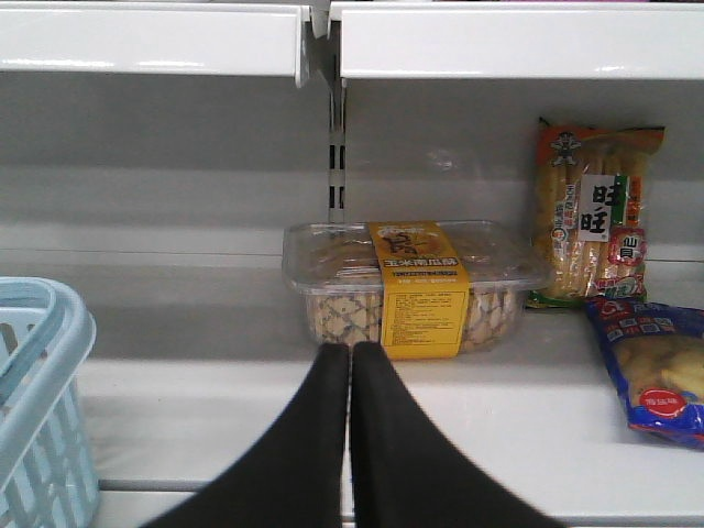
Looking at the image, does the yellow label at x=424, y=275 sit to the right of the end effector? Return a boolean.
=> true
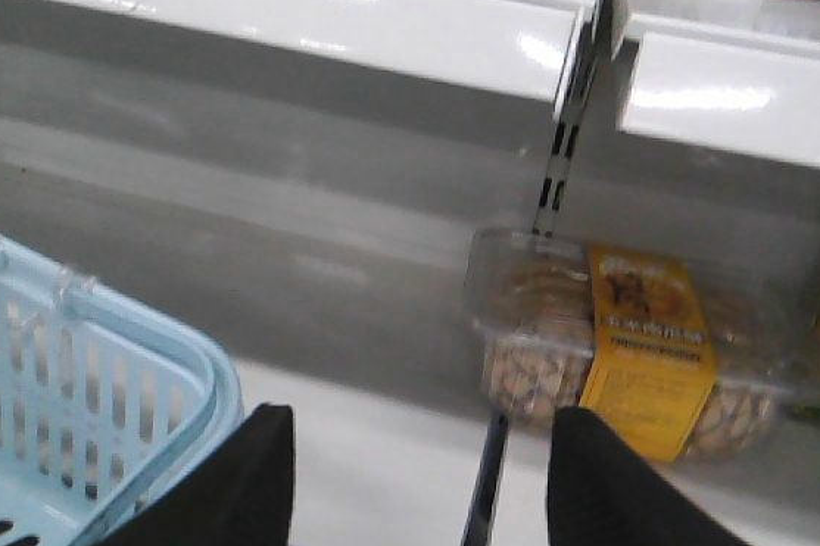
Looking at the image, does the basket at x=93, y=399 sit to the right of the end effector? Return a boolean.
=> false
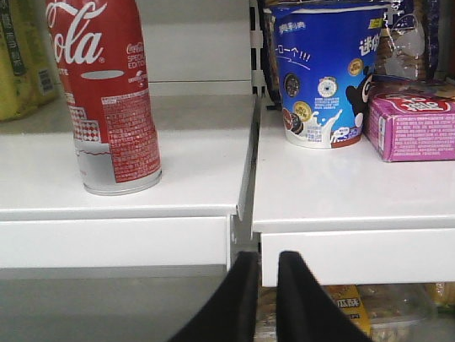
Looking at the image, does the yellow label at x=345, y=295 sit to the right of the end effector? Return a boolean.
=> true
